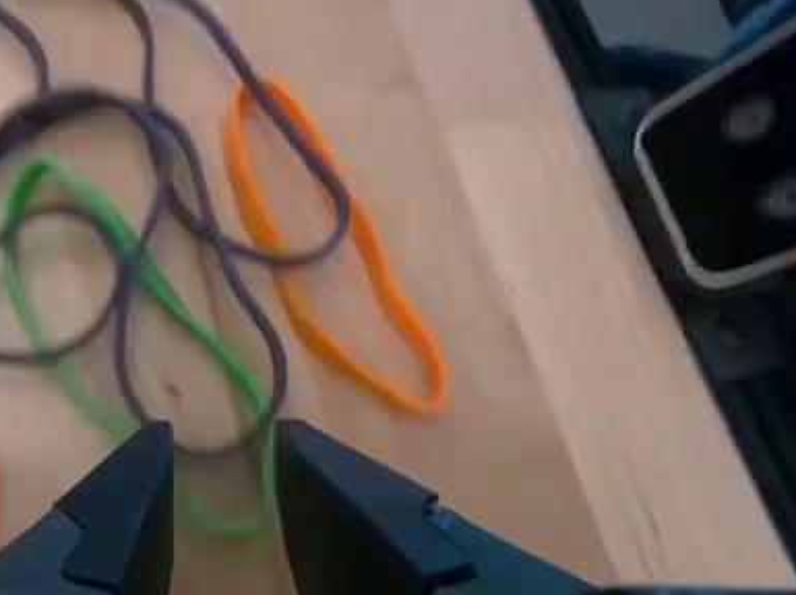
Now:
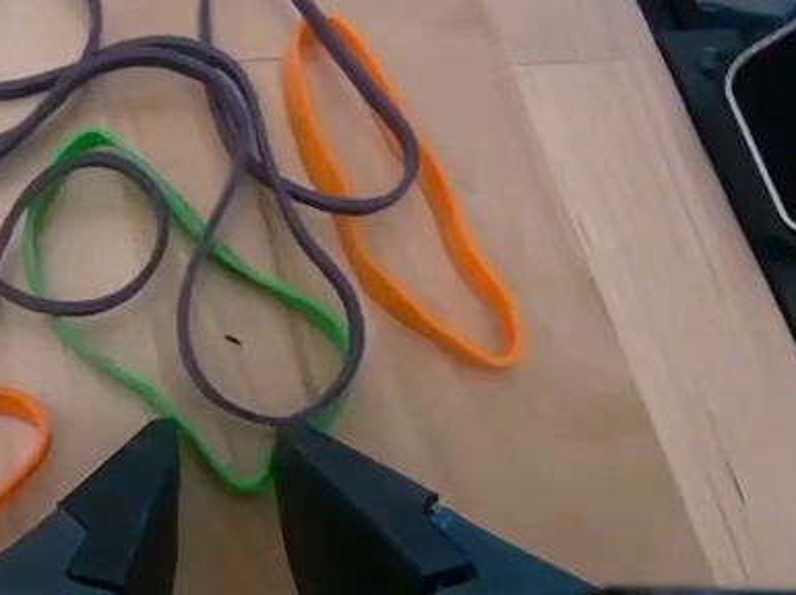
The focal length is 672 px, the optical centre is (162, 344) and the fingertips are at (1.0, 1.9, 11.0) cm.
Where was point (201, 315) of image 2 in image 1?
[141, 370]
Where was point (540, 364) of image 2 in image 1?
[466, 407]
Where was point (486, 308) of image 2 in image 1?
[415, 355]
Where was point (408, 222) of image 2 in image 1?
[341, 273]
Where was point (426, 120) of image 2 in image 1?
[360, 177]
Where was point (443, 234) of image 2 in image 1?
[374, 284]
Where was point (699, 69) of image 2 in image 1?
[615, 127]
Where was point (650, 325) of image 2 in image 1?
[570, 368]
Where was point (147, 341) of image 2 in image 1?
[90, 393]
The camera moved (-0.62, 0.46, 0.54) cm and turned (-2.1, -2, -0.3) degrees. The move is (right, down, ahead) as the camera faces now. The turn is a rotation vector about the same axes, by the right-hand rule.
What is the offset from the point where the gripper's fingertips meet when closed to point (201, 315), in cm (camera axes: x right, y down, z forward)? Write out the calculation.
In image 1: (141, 370)
Lens distortion: small
Corrected for the turn = (141, 370) rotated by (2.1, 2, 0.3) degrees = (164, 345)
Shift in x = 164 - 201 = -37 px
Pixels from centre = 164 - 162 = 2 px
Depth = (focal length * move right - pixels from centre * move ahead) / shift = (672 * (-0.62) - 2 * 0.54) / (-37) = (-416.64 - 1.08) / (-37) = -417.72 / (-37) = 11.3 cm
Right of the camera = (x - centre x) * depth / focal length = (201 - 162) * 11.3 / 672 = 0.7 cm
Down from the camera = (y - centre y) * depth / focal length = (315 - 344) * 11.3 / 672 = -0.5 cm
From the fingertips = (right, down, depth) - fingertips = (0.7, -0.5, 11.3) - (1.0, 1.9, 11.0) = (-0.3, -2.4, 0.3) cm
Would the fingertips close on that exact spot? no
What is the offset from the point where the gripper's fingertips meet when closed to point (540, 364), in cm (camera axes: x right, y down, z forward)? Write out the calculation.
In image 1: (466, 407)
Lens distortion: small
Corrected for the turn = (466, 407) rotated by (2.1, 2, 0.3) degrees = (494, 385)
Shift in x = 494 - 540 = -46 px
Pixels from centre = 494 - 162 = 332 px
Depth = (focal length * move right - pixels from centre * move ahead) / shift = (672 * (-0.62) - 332 * 0.54) / (-46) = (-416.64 - 179.28) / (-46) = -595.92 / (-46) = 13.0 cm
Right of the camera = (x - centre x) * depth / focal length = (540 - 162) * 13.0 / 672 = 7.3 cm
Down from the camera = (y - centre y) * depth / focal length = (364 - 344) * 13.0 / 672 = 0.4 cm
From the fingertips = (right, down, depth) - fingertips = (7.3, 0.4, 13.0) - (1.0, 1.9, 11.0) = (6.3, -1.5, 2.0) cm
Would the fingertips close on that exact spot? no
